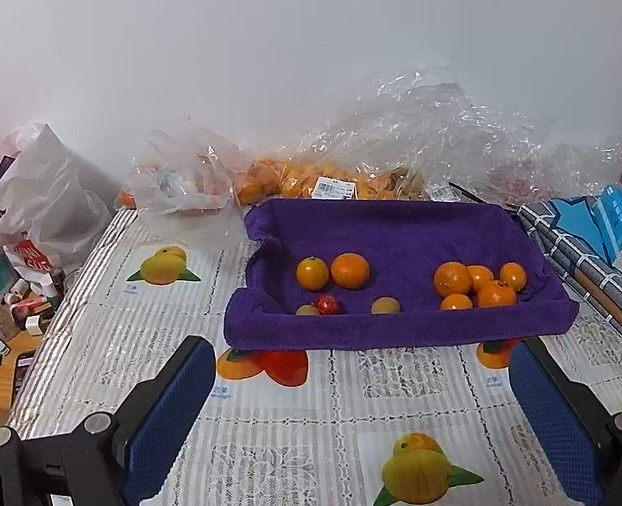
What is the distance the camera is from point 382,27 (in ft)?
1.69

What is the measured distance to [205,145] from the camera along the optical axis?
0.42 metres

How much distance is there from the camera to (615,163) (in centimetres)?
60.3

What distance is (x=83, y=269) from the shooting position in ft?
1.42

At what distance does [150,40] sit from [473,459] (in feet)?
2.24

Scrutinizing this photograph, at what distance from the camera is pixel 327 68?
1.823 feet

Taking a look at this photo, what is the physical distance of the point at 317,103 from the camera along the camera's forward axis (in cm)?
58.7

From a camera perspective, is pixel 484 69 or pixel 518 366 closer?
pixel 518 366

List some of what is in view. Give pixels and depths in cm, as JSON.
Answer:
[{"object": "table", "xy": [266, 480], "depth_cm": 25.2}, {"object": "purple towel", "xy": [399, 238], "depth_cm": 49.7}, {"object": "small red fruit", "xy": [328, 303], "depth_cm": 37.5}]

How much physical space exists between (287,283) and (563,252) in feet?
1.14

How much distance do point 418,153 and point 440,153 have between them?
0.04 metres

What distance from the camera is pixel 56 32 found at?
49.1 cm

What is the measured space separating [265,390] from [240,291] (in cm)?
9.2

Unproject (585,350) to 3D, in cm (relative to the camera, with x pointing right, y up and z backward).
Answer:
(29.2, -11.1, -33.8)

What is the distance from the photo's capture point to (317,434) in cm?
28.7

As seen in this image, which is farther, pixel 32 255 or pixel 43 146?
pixel 32 255

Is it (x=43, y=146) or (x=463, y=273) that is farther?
(x=43, y=146)

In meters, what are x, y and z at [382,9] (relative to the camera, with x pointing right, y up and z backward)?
(0.099, 0.366, -0.500)
